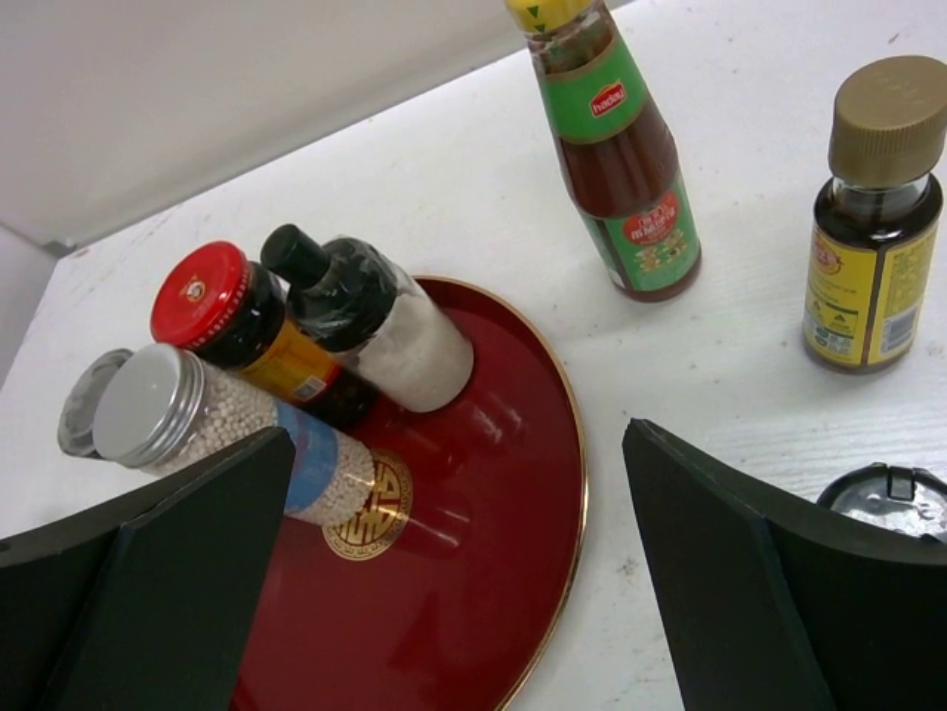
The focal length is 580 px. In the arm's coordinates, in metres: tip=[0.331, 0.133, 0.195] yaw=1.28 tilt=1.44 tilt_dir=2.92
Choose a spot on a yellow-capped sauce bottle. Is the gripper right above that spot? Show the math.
Yellow-capped sauce bottle: pixel (879, 206)
Spot straight below the gripper: (633, 565)
Gap right in the image ≈ 0.122 m
Gap up in the image ≈ 0.075 m
Image right, in the arm's axes = (cos(yaw), sin(yaw)) = (cos(1.28), sin(1.28)) = (0.287, 0.958)
Image up, in the arm's axes = (-sin(yaw), cos(yaw)) = (-0.958, 0.287)
Move = gap right × image right + gap up × image up = 0.122 × (0.287, 0.958) + 0.075 × (-0.958, 0.287) = (-0.037, 0.138) m
New position = tip + move = (0.331, 0.133) + (-0.037, 0.138) = (0.294, 0.271) m
Length of the move = √((-0.037)² + 0.138²) = 0.143 m
Lined up (within 0.02 m)? 0.143 ≥ 0.02, so no
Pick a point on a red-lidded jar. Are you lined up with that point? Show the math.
Red-lidded jar: pixel (218, 310)
Spot straight below the gripper: (633, 565)
Gap right in the image ≈ -0.156 m
Gap up in the image ≈ 0.114 m
Image right, in the arm's axes = (cos(yaw), sin(yaw)) = (cos(1.28), sin(1.28)) = (0.287, 0.958)
Image up, in the arm's axes = (-sin(yaw), cos(yaw)) = (-0.958, 0.287)
Move = gap right × image right + gap up × image up = -0.156 × (0.287, 0.958) + 0.114 × (-0.958, 0.287) = (-0.154, -0.117) m
New position = tip + move = (0.331, 0.133) + (-0.154, -0.117) = (0.177, 0.016) m
Length of the move = √((-0.154)² + (-0.117)²) = 0.193 m
Lined up (within 0.02 m)? 0.193 ≥ 0.02, so no
